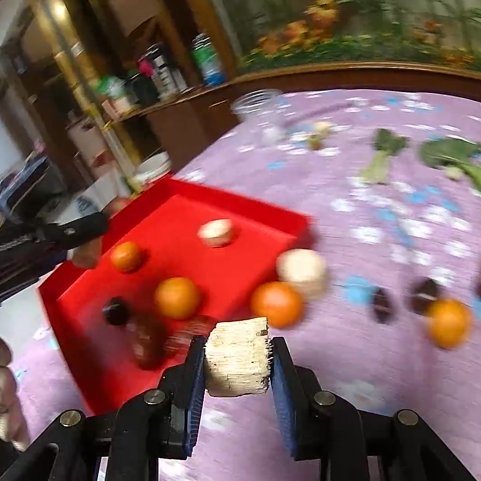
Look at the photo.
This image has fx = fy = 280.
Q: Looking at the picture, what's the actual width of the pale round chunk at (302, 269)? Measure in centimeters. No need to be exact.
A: Just about 4 centimeters.
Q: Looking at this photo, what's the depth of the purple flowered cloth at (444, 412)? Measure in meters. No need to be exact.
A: Approximately 0.12 meters.
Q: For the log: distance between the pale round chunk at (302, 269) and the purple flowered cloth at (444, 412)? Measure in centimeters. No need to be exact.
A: Looks like 14 centimeters.
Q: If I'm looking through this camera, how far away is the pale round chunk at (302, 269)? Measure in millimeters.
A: The camera is 199 millimeters from the pale round chunk at (302, 269).
